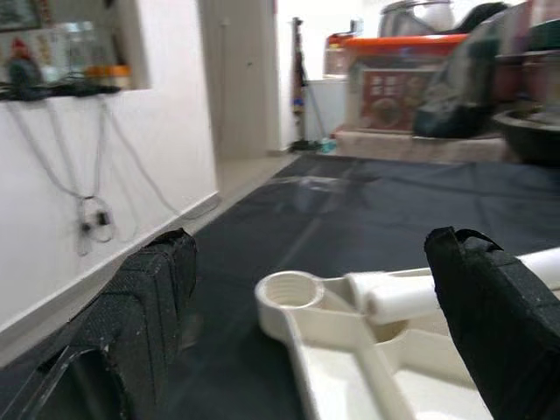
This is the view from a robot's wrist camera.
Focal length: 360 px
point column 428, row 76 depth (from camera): 41.2 inches
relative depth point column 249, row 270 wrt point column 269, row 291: 3.8 inches
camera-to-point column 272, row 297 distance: 11.9 inches
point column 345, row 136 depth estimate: 45.9 inches
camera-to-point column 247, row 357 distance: 11.2 inches
